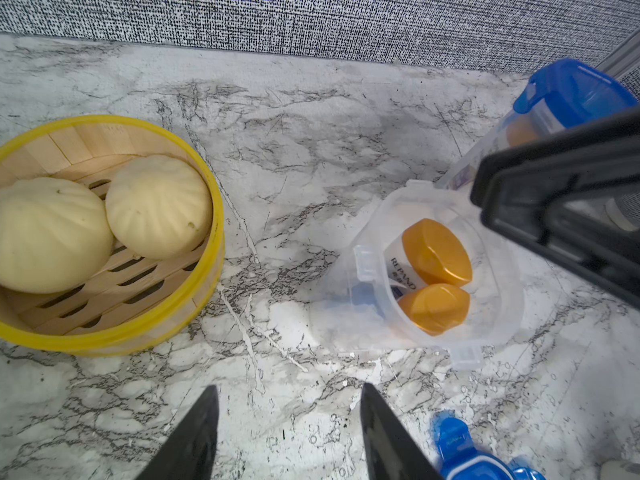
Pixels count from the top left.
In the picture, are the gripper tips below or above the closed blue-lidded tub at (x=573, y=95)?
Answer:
Below.
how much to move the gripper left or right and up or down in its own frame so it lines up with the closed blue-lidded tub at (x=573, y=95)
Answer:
204 mm to the right and 91 mm up.
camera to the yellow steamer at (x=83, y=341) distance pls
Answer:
148 mm.
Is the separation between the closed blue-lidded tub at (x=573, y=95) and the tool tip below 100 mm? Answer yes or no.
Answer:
No.
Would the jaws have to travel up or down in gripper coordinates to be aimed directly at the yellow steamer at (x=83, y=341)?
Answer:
Down.
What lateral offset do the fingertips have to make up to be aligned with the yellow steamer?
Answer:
112 mm to the left.
